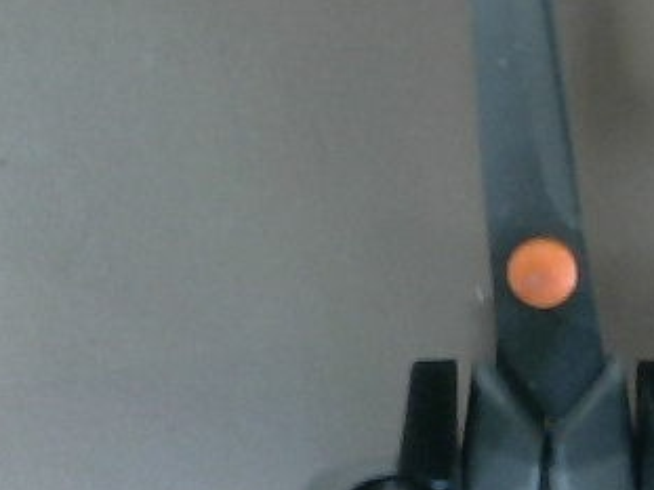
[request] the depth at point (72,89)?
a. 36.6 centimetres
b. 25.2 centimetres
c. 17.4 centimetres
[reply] c.
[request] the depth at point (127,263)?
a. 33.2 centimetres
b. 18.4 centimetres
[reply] b.
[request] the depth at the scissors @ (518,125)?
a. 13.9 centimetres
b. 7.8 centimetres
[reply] a.
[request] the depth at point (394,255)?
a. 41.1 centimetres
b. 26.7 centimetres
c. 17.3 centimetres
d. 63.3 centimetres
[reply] c.
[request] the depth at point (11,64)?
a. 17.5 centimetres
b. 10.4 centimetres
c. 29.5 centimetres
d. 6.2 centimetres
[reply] a.
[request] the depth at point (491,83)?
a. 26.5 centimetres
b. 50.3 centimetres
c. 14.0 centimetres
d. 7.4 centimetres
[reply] c.
